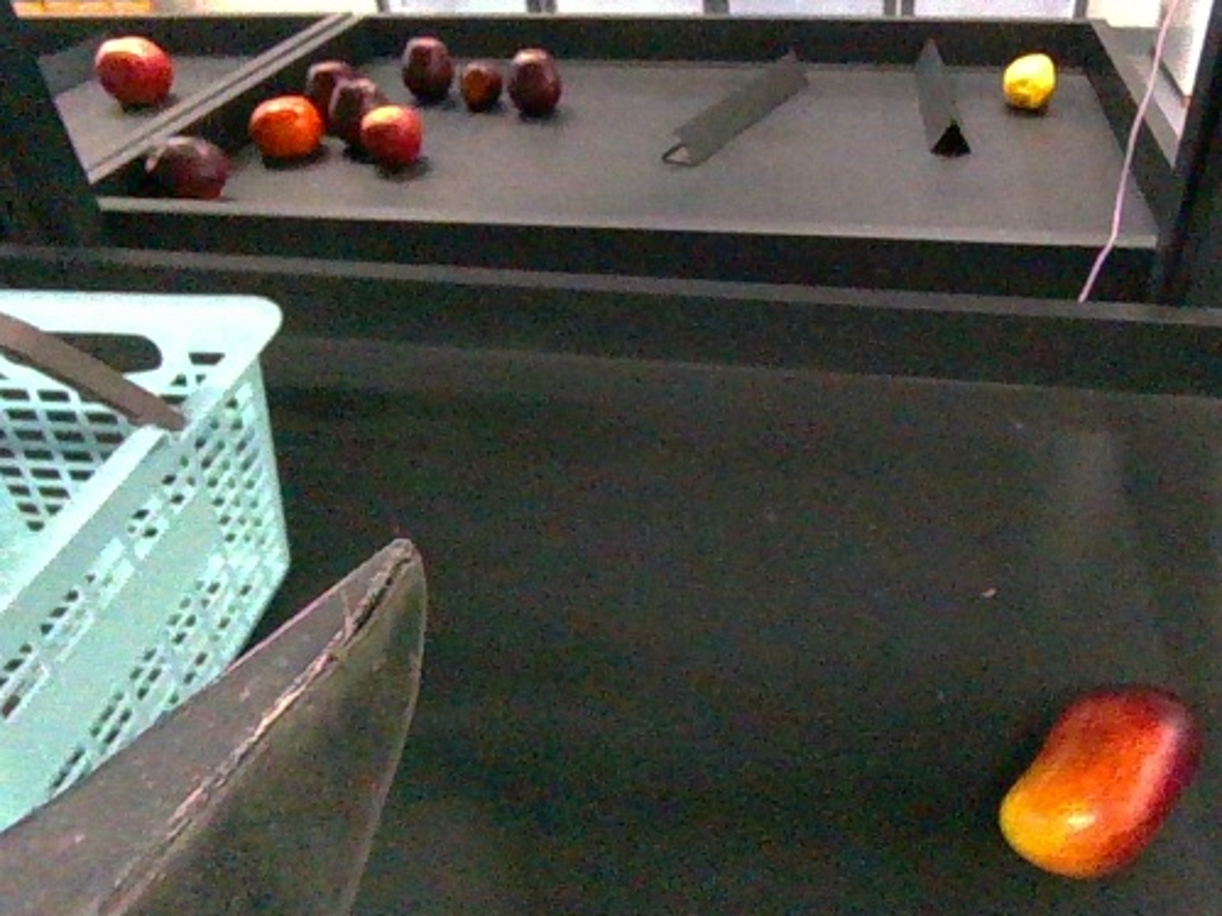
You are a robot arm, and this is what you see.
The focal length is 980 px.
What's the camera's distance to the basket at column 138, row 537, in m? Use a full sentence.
From the lens, the basket at column 138, row 537 is about 0.461 metres away.
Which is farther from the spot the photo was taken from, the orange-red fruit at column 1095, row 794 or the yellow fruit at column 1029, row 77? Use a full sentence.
When the orange-red fruit at column 1095, row 794 and the yellow fruit at column 1029, row 77 are compared by camera distance, the farther is the yellow fruit.
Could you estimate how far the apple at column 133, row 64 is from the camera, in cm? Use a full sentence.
The camera sees the apple at column 133, row 64 at a depth of 142.0 centimetres.
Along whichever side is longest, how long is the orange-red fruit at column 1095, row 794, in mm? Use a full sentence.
The physical length of the orange-red fruit at column 1095, row 794 comes to roughly 107 millimetres.
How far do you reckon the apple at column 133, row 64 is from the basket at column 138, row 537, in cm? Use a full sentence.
Measured point to point, the apple at column 133, row 64 and the basket at column 138, row 537 are 125.1 centimetres apart.
